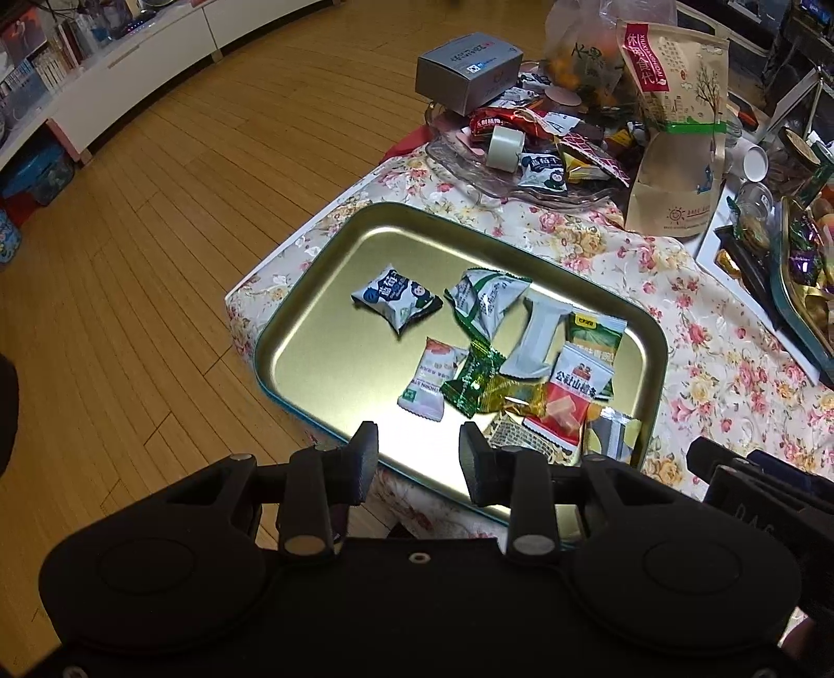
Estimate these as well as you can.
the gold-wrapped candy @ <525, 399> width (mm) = 25
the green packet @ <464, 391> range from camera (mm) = 286
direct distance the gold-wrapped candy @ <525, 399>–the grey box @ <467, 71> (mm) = 344
